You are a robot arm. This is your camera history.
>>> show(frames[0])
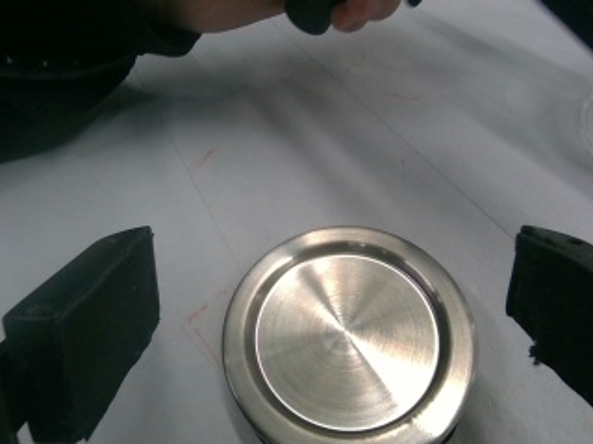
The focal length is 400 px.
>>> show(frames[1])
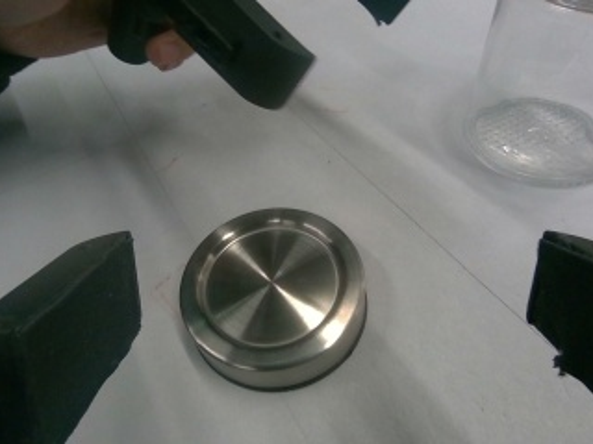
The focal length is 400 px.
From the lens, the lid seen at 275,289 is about 15 cm away.
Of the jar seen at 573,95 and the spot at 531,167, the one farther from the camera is the spot at 531,167.
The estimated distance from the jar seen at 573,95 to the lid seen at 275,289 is 15 cm.
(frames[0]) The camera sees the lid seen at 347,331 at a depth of 12 cm.
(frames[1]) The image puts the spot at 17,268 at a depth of 19 cm.
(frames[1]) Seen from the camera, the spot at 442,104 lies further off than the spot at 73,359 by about 18 cm.
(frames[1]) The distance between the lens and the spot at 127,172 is 23 cm.
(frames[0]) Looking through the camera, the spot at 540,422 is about 11 cm away.
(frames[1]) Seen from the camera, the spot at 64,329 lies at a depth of 6 cm.
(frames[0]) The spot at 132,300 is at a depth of 8 cm.
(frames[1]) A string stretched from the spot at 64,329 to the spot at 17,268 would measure 16 cm.
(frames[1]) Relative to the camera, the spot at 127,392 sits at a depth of 15 cm.
